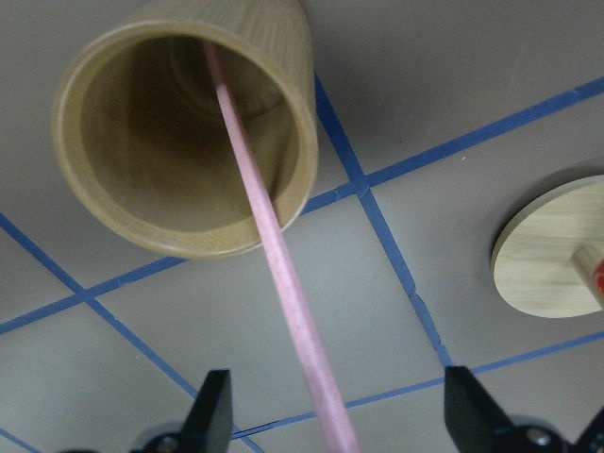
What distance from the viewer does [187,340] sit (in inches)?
15.17

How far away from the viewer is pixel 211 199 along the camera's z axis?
179 millimetres

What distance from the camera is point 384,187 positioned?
0.29 m

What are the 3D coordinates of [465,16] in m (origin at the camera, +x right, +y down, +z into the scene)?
(0.084, -0.110, 0.229)

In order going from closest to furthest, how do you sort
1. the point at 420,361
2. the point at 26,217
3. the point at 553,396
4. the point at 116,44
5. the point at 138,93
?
the point at 116,44 → the point at 138,93 → the point at 26,217 → the point at 420,361 → the point at 553,396

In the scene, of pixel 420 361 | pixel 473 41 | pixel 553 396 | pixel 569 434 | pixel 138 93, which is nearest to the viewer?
pixel 138 93

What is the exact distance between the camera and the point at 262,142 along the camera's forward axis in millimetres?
209

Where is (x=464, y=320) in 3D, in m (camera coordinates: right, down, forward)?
(0.135, 0.079, 0.368)

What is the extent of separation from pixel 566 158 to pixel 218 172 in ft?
0.72

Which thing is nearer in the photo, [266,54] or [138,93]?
[266,54]

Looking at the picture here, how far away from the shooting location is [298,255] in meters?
0.33

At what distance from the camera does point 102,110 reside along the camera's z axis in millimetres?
150

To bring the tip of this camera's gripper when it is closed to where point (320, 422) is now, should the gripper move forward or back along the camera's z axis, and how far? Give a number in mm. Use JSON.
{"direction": "back", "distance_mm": 44}

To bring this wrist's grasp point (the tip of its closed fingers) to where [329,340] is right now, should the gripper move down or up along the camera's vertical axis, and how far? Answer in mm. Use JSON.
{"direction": "down", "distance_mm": 42}

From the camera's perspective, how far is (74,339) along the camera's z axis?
38.5cm

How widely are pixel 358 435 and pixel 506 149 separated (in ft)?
1.15

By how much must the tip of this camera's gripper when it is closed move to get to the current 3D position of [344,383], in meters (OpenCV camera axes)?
(0.028, 0.093, 0.262)

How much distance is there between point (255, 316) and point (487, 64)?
0.822 feet

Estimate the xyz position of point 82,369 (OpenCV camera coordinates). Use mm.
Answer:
(-208, 134, 412)

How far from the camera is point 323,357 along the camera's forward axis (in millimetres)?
125

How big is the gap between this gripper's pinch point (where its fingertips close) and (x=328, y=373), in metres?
0.04

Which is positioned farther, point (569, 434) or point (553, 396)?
point (569, 434)

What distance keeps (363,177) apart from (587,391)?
34.0 centimetres

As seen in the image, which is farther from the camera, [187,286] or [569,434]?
[569,434]

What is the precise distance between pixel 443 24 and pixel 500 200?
126mm

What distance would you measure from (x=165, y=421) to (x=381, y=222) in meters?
0.33

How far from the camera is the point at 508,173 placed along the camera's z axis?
284mm
